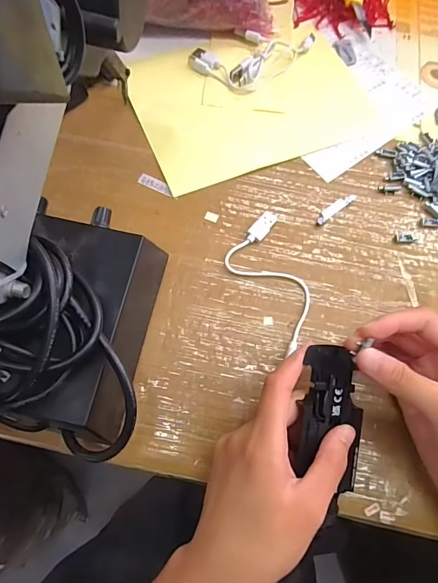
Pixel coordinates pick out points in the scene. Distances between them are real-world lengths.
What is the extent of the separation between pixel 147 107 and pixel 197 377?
0.831 feet

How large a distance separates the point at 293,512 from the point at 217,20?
42.0 centimetres

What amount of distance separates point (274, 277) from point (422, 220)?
141mm

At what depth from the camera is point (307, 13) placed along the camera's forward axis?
0.414 m

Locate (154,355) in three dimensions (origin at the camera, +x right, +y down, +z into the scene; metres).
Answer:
(-0.046, 0.046, 0.280)

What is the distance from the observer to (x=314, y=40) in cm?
40.2

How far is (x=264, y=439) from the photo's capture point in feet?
0.692

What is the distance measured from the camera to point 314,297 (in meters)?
0.302

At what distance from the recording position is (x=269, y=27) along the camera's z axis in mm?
397

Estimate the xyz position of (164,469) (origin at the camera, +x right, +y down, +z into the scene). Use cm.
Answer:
(-3.6, 11.7, 25.6)

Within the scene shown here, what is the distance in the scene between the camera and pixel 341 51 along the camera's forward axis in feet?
1.311

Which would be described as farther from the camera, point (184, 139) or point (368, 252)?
point (184, 139)

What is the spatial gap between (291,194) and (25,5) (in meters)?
0.253

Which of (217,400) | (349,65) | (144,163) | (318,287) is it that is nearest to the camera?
(217,400)

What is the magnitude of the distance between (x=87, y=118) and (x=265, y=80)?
0.173 m

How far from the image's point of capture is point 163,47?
0.395 m

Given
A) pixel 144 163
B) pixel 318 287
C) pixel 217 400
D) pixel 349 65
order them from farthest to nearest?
pixel 349 65
pixel 144 163
pixel 318 287
pixel 217 400

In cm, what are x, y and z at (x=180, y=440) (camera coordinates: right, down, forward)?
(-2.6, 10.0, 26.1)

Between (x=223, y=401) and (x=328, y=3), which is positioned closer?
(x=223, y=401)

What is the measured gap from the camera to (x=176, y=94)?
1.215ft

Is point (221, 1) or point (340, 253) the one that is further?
point (221, 1)

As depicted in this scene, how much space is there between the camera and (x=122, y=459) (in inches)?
10.00

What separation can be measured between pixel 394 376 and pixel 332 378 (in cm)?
3.6
